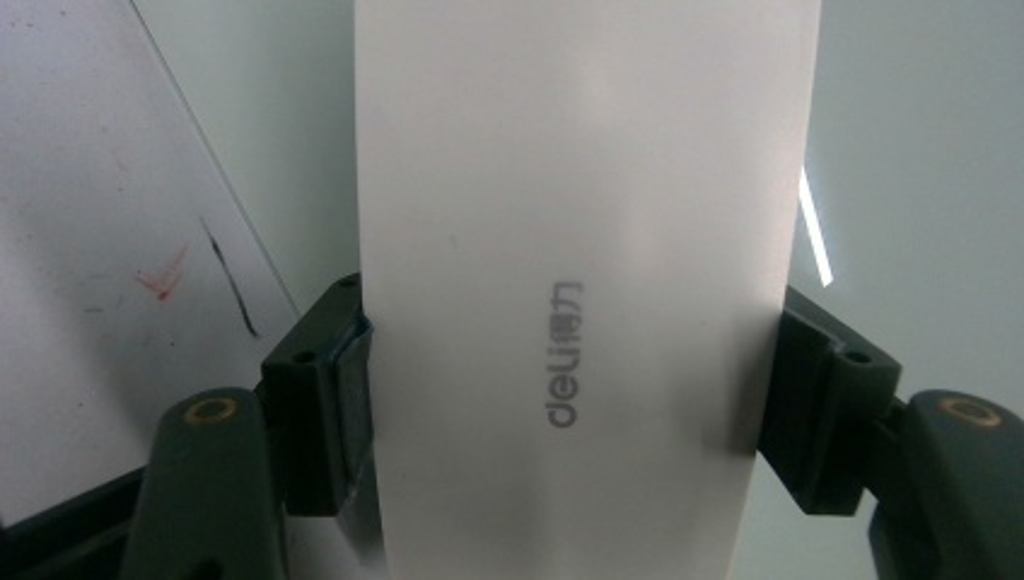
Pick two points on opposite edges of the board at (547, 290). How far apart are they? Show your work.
Real size ~ 6.5 cm
Edges: (365, 290), (783, 290)
Size in pixels = 783 - 365 = 418 px
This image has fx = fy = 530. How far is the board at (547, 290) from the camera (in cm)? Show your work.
Depth = focal length * real size / size in pixels = 530 * 6.5 / 418 = 8.2 cm
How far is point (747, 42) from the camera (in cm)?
7.3
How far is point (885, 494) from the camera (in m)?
0.067
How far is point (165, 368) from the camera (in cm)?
9.7
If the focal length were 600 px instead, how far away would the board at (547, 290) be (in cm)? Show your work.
Depth = focal length * real size / size in pixels = 600 * 6.5 / 418 = 9.3 cm
